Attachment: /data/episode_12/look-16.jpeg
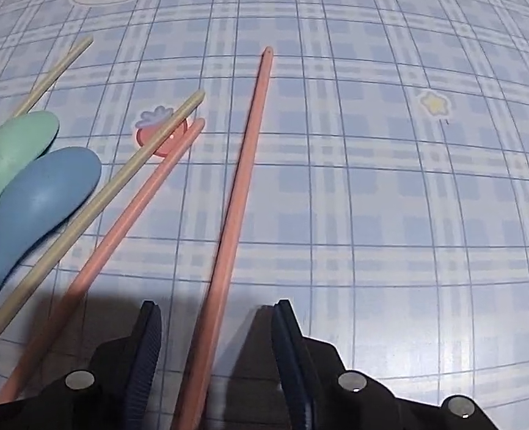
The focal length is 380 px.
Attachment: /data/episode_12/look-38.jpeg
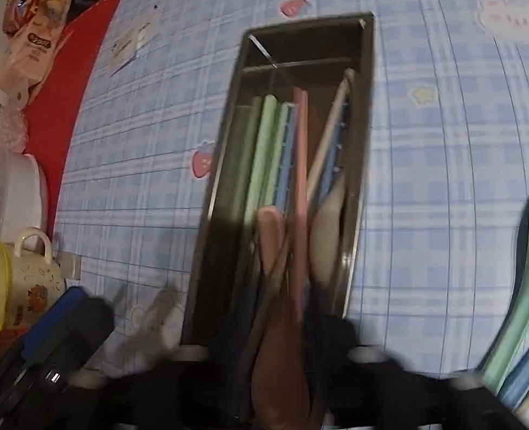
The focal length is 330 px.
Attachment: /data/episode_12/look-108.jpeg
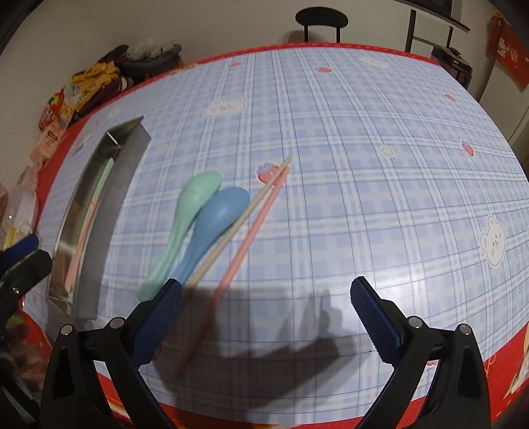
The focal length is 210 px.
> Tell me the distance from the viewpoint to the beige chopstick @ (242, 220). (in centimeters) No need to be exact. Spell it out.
Nineteen centimetres.
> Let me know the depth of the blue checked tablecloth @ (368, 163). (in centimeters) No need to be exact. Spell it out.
Nineteen centimetres.
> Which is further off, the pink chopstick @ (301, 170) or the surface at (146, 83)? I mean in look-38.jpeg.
The surface at (146, 83).
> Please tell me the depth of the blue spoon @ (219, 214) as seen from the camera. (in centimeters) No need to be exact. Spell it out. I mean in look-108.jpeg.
Eighteen centimetres.
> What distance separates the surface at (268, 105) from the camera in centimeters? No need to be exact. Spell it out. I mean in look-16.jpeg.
Seventeen centimetres.
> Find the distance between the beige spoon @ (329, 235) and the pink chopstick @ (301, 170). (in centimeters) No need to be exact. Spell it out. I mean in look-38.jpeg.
Five centimetres.
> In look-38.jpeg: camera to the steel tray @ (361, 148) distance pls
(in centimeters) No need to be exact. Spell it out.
Sixteen centimetres.
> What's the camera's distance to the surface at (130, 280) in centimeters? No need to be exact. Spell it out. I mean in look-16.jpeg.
Fourteen centimetres.
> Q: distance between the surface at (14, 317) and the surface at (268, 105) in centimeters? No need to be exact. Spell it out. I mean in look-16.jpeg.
Fifteen centimetres.
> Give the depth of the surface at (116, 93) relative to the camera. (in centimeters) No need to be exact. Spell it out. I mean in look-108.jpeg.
Fifty-eight centimetres.
